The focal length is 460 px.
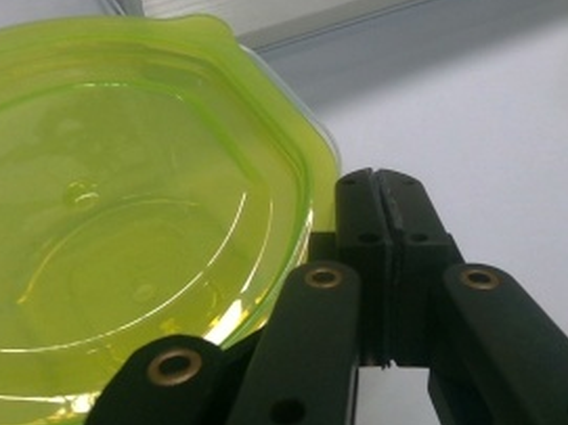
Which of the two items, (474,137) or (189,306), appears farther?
(474,137)

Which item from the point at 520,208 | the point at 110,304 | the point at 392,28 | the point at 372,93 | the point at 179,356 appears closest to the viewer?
the point at 179,356

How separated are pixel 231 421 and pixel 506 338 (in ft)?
0.124

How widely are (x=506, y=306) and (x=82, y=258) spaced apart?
0.451 feet

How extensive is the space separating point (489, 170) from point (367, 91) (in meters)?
0.064

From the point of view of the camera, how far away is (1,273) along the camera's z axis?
15.2 centimetres

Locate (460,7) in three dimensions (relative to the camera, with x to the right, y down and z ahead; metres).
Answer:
(0.095, -0.111, 0.237)

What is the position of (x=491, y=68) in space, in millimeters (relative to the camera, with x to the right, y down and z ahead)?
(103, -72, 215)

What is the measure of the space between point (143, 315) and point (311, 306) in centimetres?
9.1

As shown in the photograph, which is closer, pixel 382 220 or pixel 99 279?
pixel 382 220

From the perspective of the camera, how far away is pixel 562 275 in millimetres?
161

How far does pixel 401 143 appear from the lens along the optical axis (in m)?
0.189

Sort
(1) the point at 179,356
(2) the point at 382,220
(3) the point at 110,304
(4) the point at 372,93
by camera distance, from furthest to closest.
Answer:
(4) the point at 372,93 > (3) the point at 110,304 > (2) the point at 382,220 > (1) the point at 179,356

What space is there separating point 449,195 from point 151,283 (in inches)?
4.54

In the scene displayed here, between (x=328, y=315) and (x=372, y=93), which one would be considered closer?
(x=328, y=315)

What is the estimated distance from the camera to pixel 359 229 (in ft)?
0.301

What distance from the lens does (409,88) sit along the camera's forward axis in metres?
0.205

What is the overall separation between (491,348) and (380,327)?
29mm

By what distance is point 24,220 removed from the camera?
6.48 inches

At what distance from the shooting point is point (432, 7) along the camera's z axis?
0.770 feet

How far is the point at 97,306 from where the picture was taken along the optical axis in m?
0.148

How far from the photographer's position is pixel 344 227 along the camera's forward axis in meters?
0.093

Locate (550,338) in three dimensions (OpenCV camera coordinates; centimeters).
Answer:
(3.7, 1.7, 5.8)
